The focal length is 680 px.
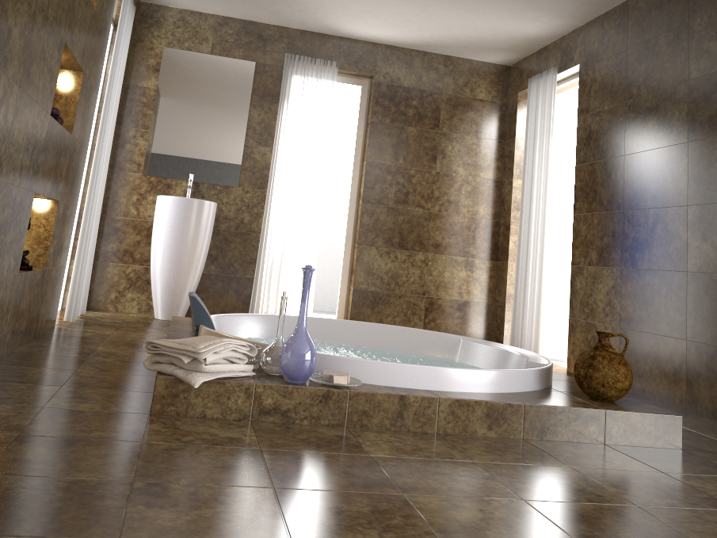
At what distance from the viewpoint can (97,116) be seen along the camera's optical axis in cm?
512

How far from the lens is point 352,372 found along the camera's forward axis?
2738mm

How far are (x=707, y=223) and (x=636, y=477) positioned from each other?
6.07 feet

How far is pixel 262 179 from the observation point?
5.64m

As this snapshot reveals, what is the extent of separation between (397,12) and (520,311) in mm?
2526

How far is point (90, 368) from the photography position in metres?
3.06

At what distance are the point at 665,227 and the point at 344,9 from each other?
2784mm

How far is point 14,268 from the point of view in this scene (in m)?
2.95

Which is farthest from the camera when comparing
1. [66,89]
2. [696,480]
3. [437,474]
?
[66,89]

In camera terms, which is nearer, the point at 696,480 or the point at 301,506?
the point at 301,506

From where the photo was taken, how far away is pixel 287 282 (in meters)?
5.71

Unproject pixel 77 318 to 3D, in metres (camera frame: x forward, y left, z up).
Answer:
(4.68, 1.87, -0.32)

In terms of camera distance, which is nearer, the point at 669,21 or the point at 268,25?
the point at 669,21

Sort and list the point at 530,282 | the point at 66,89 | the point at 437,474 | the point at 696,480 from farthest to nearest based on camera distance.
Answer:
the point at 530,282, the point at 66,89, the point at 696,480, the point at 437,474

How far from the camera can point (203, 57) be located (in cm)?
547

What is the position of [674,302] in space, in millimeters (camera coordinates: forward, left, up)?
(3924, -1733, -169)

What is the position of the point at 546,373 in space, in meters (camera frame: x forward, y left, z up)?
(3.18, -0.82, -0.44)

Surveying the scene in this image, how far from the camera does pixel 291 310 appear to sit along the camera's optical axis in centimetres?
568

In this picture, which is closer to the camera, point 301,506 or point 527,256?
point 301,506

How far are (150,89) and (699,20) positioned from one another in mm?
4002

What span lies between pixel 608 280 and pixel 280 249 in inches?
99.1

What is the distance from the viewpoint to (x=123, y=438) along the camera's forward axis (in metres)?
2.09

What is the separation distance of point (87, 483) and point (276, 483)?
45 cm
